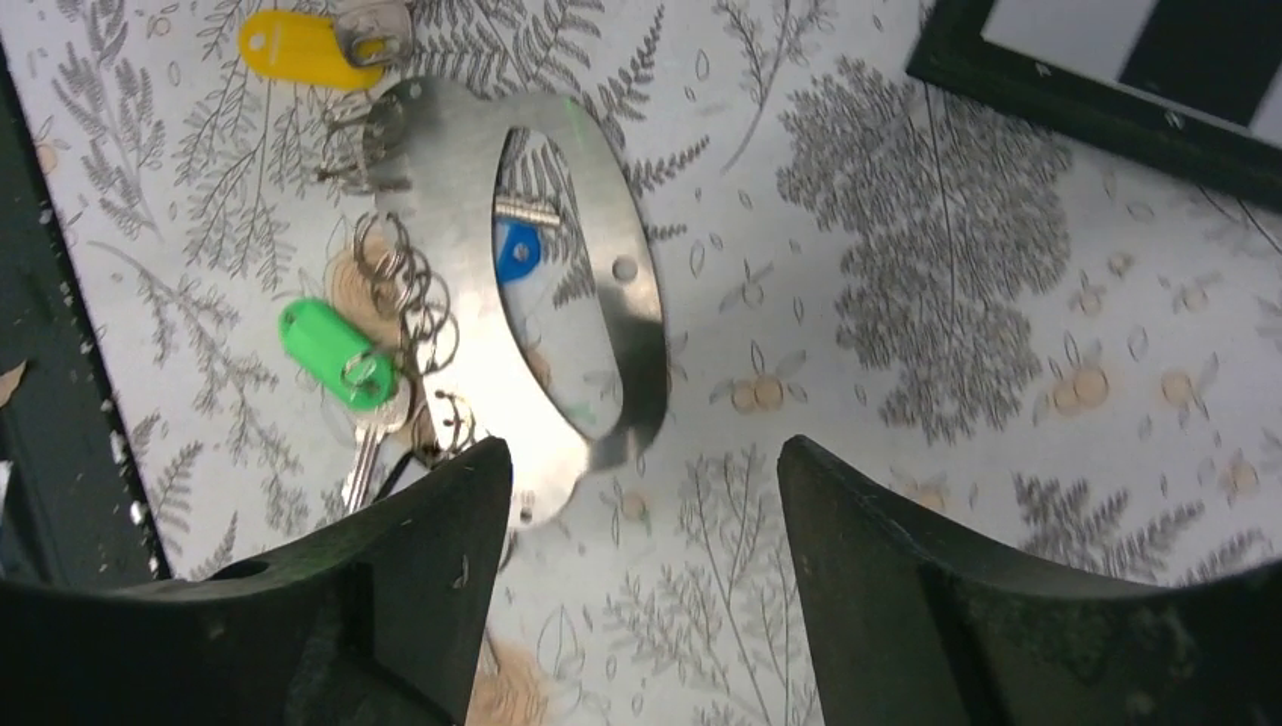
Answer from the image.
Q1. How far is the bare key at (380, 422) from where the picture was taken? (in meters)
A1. 0.227 m

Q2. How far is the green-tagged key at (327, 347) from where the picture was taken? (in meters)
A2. 0.222 m

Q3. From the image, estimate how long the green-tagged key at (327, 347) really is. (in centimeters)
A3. 5.0 cm

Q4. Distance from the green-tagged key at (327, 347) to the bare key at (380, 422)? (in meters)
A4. 0.031 m

